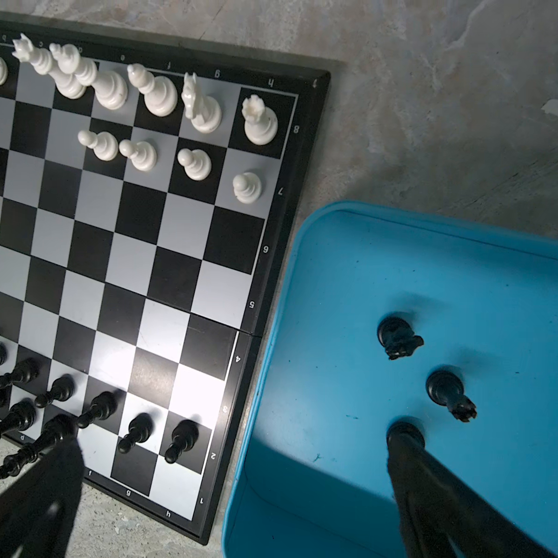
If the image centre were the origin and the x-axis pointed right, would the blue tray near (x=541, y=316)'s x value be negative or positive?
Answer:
positive
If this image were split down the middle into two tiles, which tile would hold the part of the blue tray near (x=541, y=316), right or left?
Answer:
right
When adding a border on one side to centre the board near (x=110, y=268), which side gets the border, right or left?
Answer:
left
